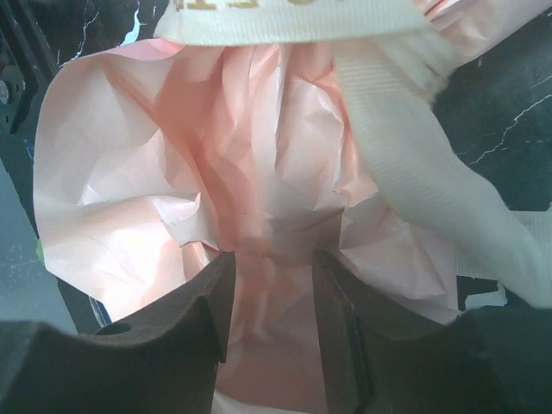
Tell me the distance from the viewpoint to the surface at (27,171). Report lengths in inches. 13 in.
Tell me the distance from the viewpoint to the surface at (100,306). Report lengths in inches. 11 in.
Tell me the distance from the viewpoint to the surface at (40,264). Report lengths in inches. 14 in.
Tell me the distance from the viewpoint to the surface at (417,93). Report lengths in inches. 4 in.
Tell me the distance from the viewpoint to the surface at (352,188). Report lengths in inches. 4 in.
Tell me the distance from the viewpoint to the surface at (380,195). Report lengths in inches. 4 in.
